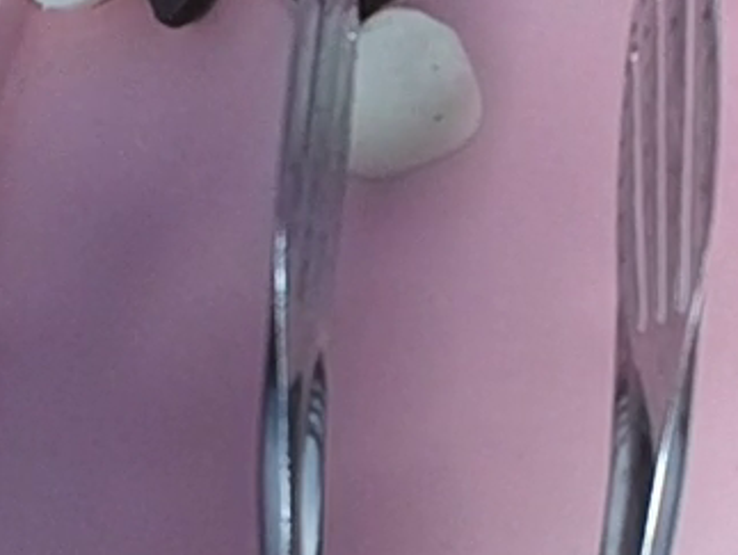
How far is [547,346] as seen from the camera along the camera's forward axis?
14.7 cm

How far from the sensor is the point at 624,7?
0.506ft

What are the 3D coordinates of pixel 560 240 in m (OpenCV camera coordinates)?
(0.038, -0.008, 0.149)

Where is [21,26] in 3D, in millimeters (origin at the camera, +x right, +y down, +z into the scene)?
(-80, -59, 160)

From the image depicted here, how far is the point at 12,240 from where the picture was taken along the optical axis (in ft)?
0.519

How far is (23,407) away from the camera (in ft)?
0.504

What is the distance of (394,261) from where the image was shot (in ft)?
0.497

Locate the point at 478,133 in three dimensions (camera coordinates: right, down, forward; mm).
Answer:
(22, -29, 153)

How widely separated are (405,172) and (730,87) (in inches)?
2.86

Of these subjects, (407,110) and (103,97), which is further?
(103,97)

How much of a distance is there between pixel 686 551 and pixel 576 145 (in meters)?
0.086

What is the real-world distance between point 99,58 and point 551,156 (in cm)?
10.1

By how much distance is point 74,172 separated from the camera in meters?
0.159

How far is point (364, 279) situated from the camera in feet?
0.497

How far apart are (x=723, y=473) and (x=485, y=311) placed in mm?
59

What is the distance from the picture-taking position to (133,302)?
0.155 m

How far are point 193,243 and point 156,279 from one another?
0.011m

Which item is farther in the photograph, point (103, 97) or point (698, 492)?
point (103, 97)

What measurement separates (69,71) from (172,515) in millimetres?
99

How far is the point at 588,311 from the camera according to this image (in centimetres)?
14.7
